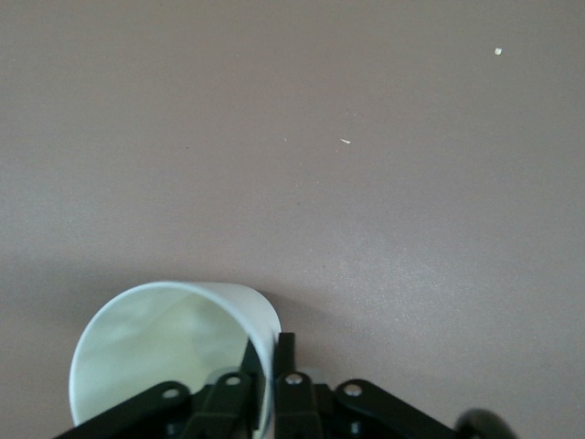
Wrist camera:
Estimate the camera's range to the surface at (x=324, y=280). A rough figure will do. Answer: 213 millimeters
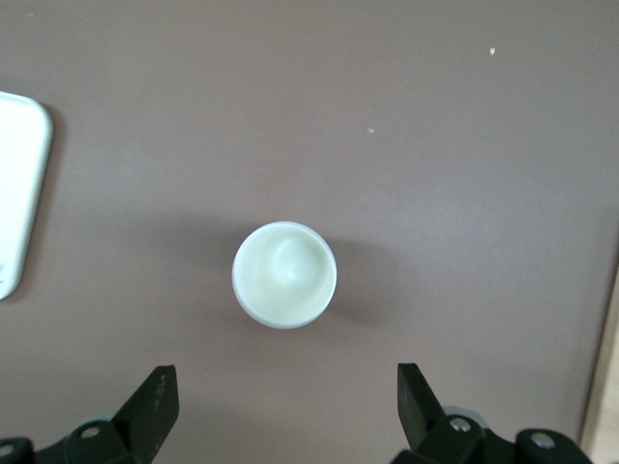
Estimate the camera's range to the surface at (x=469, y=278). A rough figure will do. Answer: 333 millimeters
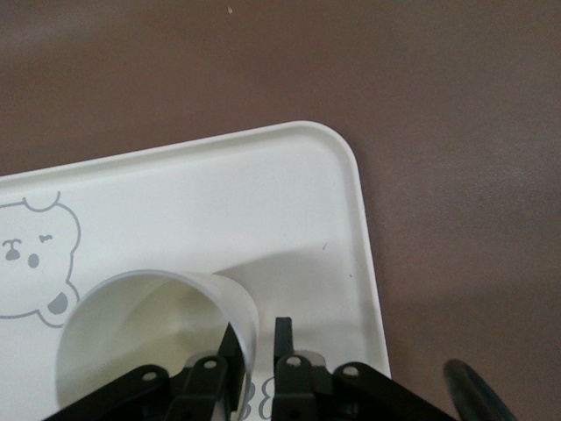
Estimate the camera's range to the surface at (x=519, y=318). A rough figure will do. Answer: 188 millimeters
